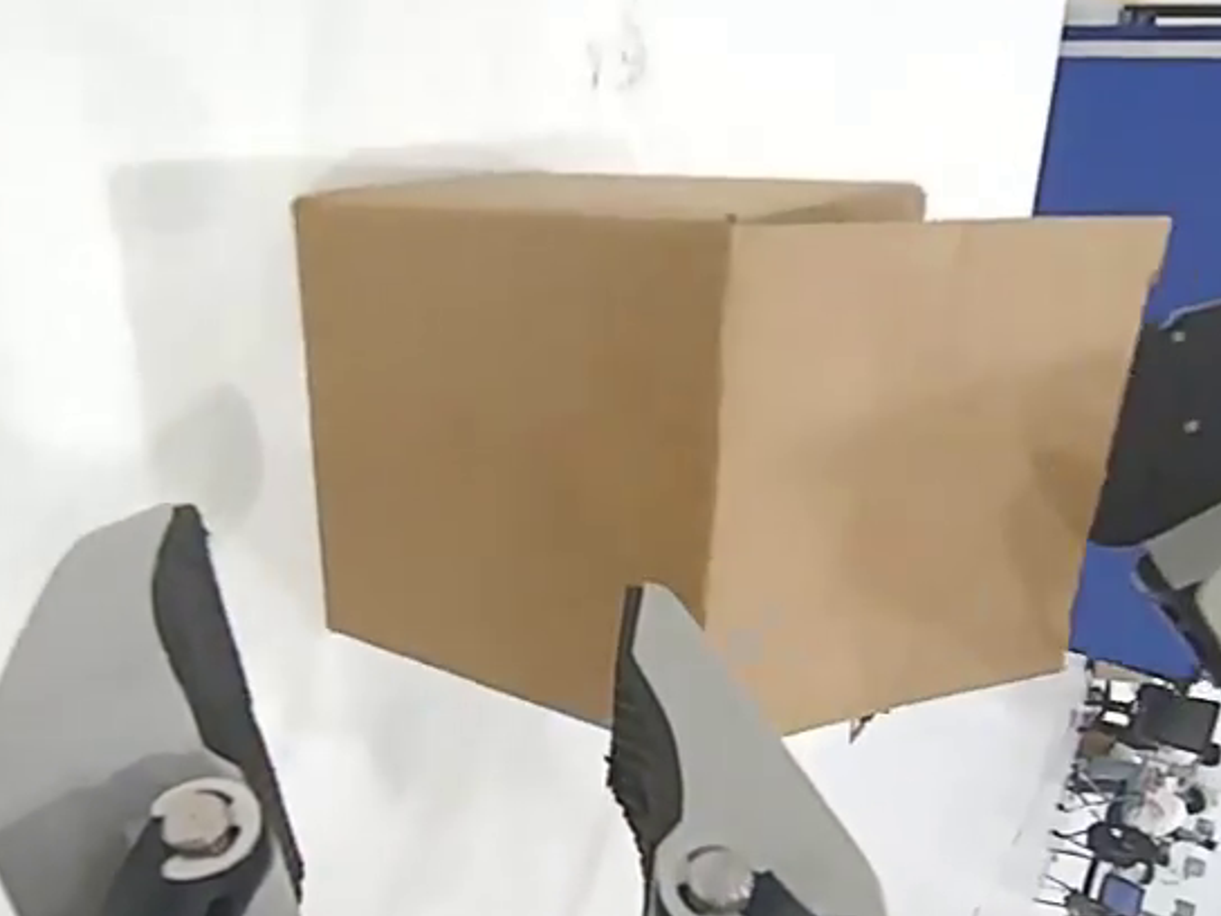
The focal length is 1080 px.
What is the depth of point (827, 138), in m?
0.338
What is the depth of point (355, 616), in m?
0.202
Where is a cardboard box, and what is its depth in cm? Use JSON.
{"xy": [809, 407], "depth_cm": 14.9}
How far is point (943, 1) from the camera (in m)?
0.386
